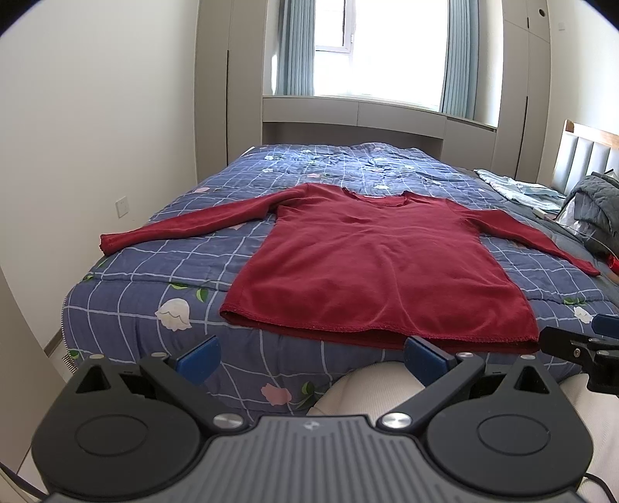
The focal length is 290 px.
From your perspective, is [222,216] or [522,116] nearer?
[222,216]

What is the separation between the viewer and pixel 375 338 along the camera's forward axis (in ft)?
0.95

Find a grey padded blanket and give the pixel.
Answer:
(595,205)

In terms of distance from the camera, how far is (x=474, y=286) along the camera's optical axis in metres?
0.33

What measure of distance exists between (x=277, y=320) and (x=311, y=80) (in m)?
2.39

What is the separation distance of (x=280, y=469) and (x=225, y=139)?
2.25m

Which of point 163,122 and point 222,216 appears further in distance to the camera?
point 163,122

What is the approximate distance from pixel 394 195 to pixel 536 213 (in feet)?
2.19

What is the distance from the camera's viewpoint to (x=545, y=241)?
52.3 centimetres

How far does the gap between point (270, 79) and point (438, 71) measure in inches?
59.19

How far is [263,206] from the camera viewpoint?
21.40 inches

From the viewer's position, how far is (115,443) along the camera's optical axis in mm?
43

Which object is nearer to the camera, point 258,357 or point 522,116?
point 258,357

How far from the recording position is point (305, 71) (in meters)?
2.00

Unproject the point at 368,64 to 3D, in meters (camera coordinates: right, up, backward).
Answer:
(0.485, 1.781, -2.015)

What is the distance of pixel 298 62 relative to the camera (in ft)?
6.43

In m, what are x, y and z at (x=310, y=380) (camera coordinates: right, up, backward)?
(-0.003, -0.132, -0.320)

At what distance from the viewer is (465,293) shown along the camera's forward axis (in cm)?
32.7
